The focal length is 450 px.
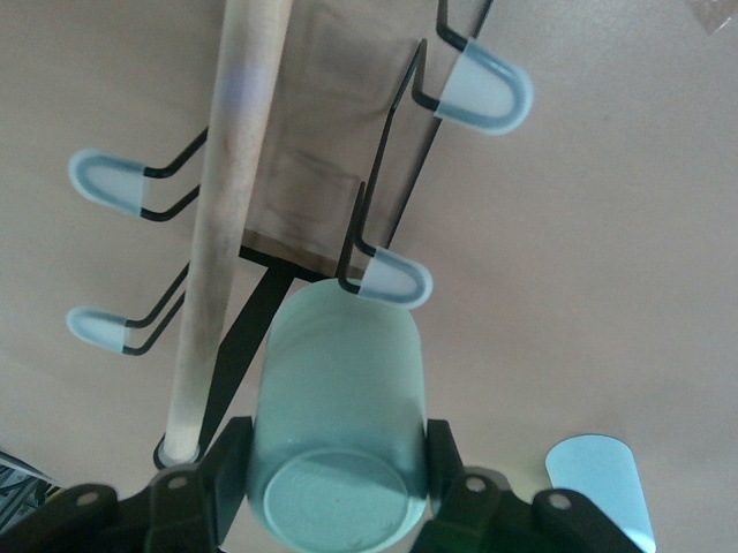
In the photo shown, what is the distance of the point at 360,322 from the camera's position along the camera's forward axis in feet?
0.57

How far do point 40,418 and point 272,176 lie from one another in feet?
1.36

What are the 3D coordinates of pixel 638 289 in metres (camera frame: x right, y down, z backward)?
(0.188, 0.008, -0.313)

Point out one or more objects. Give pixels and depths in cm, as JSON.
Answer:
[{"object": "pale mint green cup", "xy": [341, 404], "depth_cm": 13.5}, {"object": "grey-tipped peg", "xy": [390, 280], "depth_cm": 15.7}]

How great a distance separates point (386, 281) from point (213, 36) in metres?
0.20

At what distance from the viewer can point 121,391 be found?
1.458ft

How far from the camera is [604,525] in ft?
0.32

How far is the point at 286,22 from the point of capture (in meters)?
0.10

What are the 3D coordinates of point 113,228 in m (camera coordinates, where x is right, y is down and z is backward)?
(-0.199, -0.038, -0.342)

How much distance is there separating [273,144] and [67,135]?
148 millimetres

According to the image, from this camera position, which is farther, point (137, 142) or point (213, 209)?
point (137, 142)

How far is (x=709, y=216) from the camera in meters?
0.28

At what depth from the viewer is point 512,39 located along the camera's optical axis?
0.795 ft

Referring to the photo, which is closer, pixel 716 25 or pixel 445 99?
pixel 445 99

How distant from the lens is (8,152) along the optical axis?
0.32 meters

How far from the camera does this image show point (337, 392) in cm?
13.9

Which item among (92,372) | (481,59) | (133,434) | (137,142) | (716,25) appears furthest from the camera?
(133,434)

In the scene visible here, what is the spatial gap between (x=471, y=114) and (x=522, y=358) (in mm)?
275
